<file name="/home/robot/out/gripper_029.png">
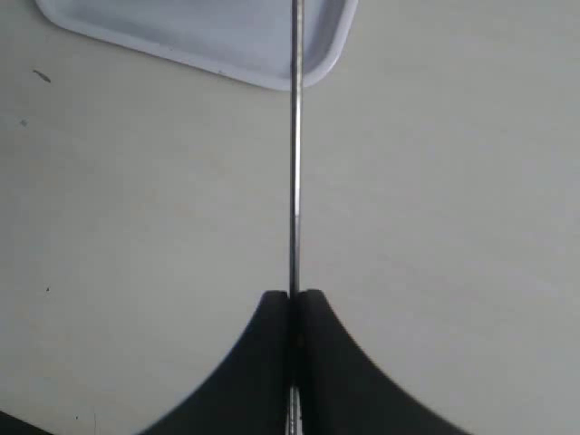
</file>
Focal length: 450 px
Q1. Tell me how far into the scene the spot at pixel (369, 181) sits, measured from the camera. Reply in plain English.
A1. 25.3 centimeters.

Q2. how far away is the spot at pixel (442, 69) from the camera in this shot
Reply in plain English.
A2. It's 24.5 centimeters away.

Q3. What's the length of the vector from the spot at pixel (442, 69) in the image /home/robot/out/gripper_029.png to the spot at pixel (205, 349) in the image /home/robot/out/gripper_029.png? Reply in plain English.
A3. 21.1 centimeters or so.

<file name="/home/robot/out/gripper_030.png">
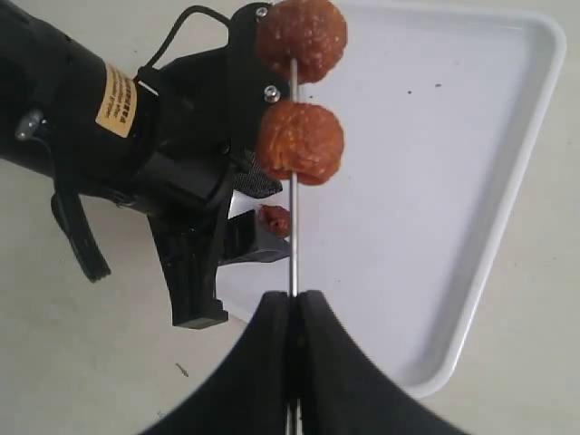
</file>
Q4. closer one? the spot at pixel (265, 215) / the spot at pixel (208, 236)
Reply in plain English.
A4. Pretty sure it's the spot at pixel (208, 236).

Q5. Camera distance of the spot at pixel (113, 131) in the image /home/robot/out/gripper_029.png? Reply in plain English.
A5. Roughly 27.7 centimeters from the viewpoint.

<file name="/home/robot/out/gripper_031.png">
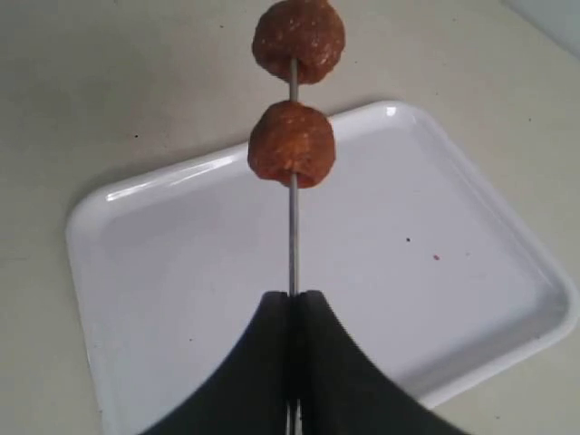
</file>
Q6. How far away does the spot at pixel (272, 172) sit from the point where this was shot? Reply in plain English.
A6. About 11.6 centimeters from the camera.

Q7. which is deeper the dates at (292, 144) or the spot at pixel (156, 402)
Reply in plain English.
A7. That would be the spot at pixel (156, 402).

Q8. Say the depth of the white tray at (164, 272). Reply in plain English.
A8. It's 26.5 centimeters away.

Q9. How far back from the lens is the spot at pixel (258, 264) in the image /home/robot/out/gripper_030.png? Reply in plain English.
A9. Roughly 31.8 centimeters.

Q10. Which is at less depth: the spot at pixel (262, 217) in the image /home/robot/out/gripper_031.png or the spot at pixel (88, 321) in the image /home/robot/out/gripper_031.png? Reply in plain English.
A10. the spot at pixel (88, 321) in the image /home/robot/out/gripper_031.png

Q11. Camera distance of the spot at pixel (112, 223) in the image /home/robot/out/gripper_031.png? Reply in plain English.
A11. About 28.2 centimeters from the camera.

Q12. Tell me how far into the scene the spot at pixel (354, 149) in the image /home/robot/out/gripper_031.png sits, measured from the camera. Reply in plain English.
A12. That's 32.2 centimeters.

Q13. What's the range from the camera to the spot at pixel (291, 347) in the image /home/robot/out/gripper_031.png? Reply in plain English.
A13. It's 10.3 centimeters away.

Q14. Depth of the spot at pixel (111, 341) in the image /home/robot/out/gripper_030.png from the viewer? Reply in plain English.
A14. I'd estimate 34.7 centimeters.

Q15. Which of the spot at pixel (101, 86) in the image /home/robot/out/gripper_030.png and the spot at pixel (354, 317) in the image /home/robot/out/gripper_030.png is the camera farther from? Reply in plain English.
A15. The spot at pixel (354, 317) in the image /home/robot/out/gripper_030.png is more distant.

